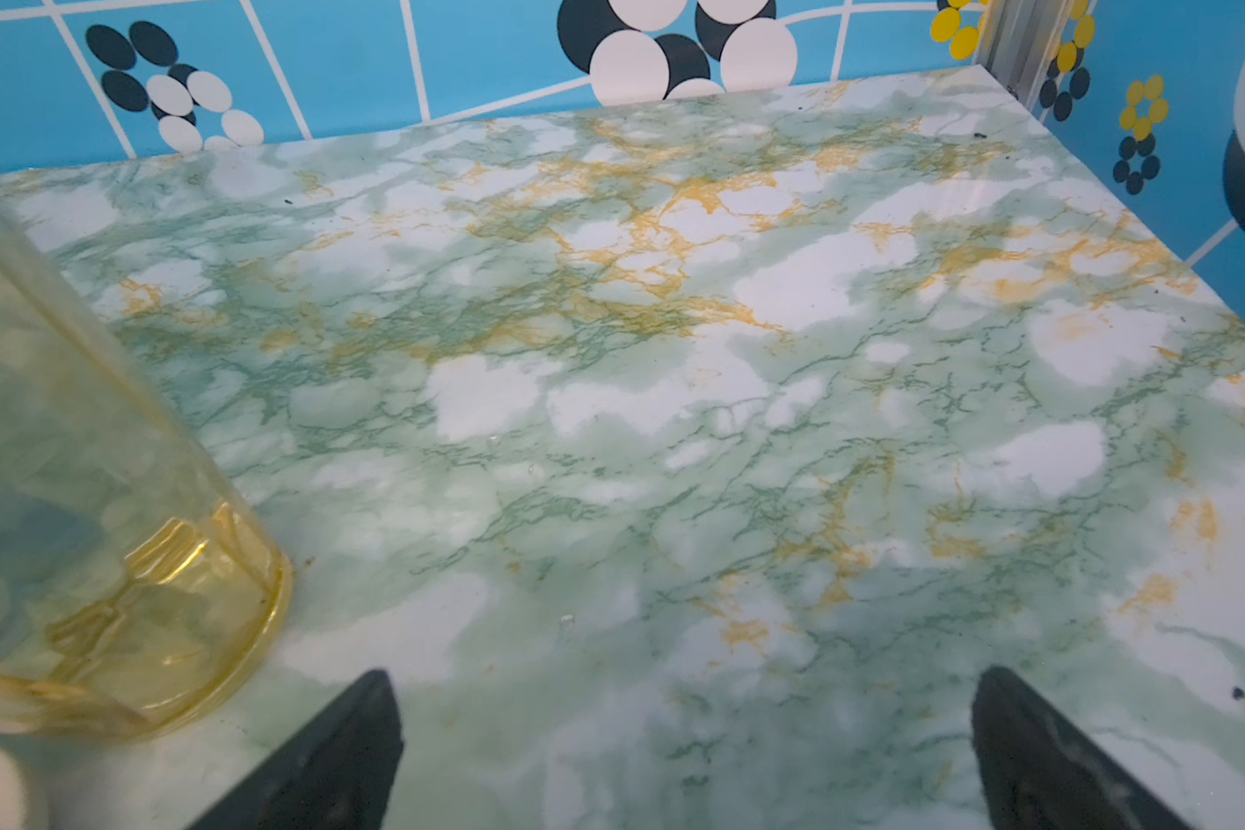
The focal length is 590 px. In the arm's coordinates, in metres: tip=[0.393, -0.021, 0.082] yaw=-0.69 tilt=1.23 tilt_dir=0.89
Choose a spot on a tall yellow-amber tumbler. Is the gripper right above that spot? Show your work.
Tall yellow-amber tumbler: at (41, 573)
Spot straight below the gripper: (688, 796)
Gap right in the picture ~ -0.125 m
Gap up in the picture ~ 0.024 m
Picture right, in the arm's axes = (cos(yaw), sin(yaw)) = (cos(-0.69), sin(-0.69)) = (0.771, -0.637)
Picture up, in the arm's axes = (-sin(yaw), cos(yaw)) = (0.637, 0.771)
Move = gap right * picture right + gap up * picture up = -0.125 * (0.771, -0.637) + 0.024 * (0.637, 0.771) = (-0.081, 0.098) m
New position = tip + move = (0.393, -0.021) + (-0.081, 0.098) = (0.312, 0.077) m
Distance to move = sqrt((-0.081)**2 + 0.098**2) = 0.127 m
Lined up (within 0.02 m)? 0.127 >= 0.02, so no
